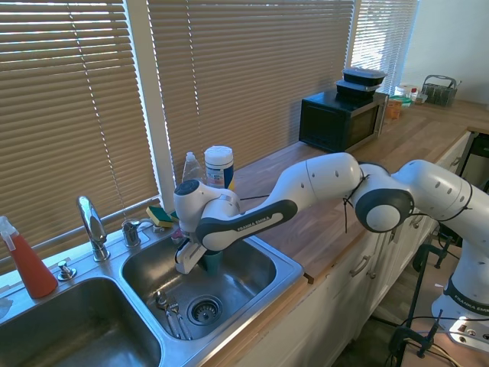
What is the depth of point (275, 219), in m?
0.729
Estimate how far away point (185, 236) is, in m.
0.882
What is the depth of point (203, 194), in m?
0.811
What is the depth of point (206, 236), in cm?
74.5
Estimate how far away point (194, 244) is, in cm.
89.6
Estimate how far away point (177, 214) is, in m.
0.839
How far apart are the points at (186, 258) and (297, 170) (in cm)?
40.5
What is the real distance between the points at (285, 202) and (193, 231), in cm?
29.1
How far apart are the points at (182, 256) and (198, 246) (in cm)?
7.2
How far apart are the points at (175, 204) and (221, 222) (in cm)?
15.7
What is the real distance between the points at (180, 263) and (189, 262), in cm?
3.0
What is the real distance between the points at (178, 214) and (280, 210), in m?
0.290
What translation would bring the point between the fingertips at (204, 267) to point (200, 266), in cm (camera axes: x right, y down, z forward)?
-1.0, -1.0, -1.7
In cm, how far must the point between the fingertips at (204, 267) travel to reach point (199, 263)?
4.2
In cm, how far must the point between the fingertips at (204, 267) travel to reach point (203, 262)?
4.7
